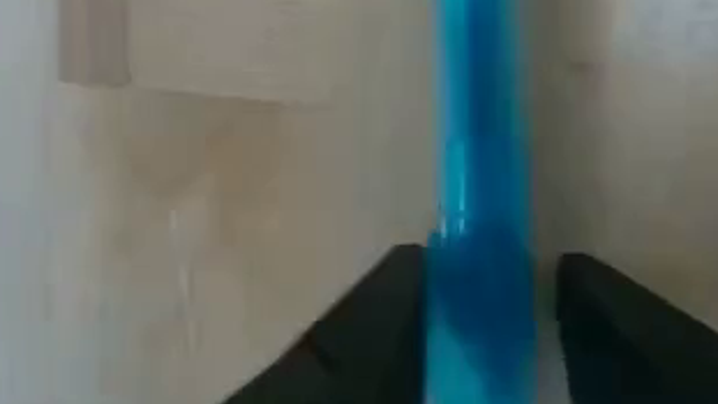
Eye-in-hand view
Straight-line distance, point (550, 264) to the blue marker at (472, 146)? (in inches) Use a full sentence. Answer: As the crow flies, point (550, 264) to the blue marker at (472, 146) is 0.7 inches.
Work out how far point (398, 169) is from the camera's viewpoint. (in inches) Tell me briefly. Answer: The picture puts point (398, 169) at a depth of 3.7 inches.
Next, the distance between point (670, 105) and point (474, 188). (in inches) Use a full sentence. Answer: In the real scene, point (670, 105) and point (474, 188) are separated by 1.0 inches, point to point.
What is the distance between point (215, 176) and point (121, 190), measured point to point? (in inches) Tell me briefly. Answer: Between point (215, 176) and point (121, 190), the distance is 0.5 inches.
